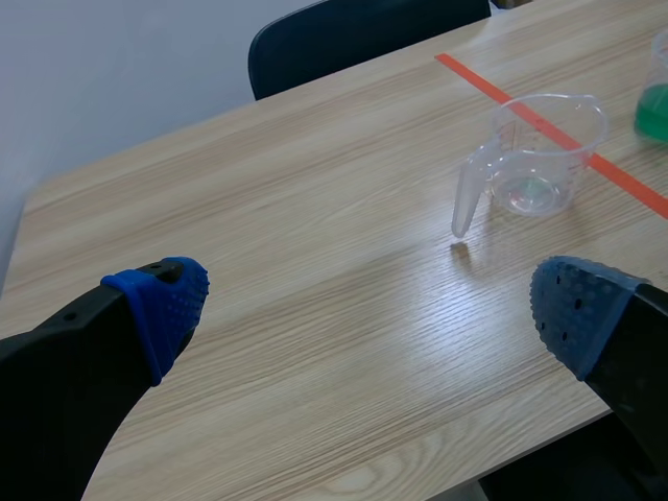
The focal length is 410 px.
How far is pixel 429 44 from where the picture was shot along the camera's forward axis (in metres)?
0.67

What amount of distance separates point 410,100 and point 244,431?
46.7 centimetres

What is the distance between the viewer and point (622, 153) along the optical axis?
42.7 cm

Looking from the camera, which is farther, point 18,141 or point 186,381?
point 18,141

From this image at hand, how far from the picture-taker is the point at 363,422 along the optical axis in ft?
0.99

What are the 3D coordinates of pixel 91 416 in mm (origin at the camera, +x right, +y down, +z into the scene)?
(-44, 28, 73)

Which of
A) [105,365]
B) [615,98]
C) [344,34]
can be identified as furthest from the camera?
[344,34]

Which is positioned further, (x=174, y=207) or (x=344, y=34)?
(x=344, y=34)

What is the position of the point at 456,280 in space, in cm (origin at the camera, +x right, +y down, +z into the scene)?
(10.6, 1.9, 36.6)

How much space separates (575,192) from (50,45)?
741 mm

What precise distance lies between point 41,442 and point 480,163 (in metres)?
0.35

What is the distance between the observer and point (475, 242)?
0.39m

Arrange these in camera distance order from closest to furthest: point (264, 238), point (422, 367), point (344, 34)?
1. point (422, 367)
2. point (264, 238)
3. point (344, 34)

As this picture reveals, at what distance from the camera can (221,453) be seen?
30.5cm

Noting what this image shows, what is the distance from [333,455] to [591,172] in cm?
37.2

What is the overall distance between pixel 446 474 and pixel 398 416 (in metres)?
0.05

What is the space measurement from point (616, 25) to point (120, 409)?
0.78m

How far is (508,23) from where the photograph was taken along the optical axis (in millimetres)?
662

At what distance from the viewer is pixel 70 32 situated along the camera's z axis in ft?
2.08

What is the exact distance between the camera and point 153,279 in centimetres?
8.7

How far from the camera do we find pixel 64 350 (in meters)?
0.07

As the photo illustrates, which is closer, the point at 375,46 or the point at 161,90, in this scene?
the point at 375,46

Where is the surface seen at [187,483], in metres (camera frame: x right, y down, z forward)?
(-0.109, 0.164, 0.295)
